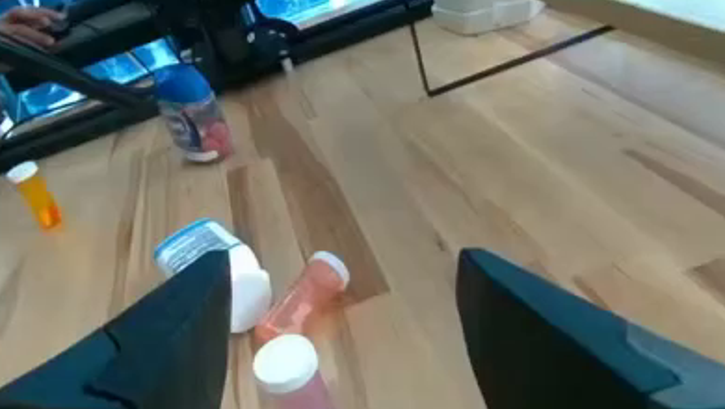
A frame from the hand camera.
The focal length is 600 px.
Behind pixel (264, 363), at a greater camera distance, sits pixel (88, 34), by 75.6 centimetres.
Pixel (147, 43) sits 104.0 centimetres from the camera.
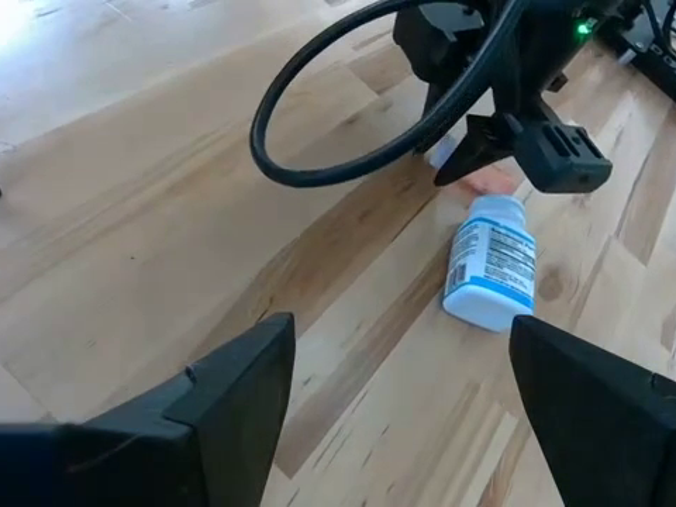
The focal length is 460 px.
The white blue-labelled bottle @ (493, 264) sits 26.9 centimetres from the camera.
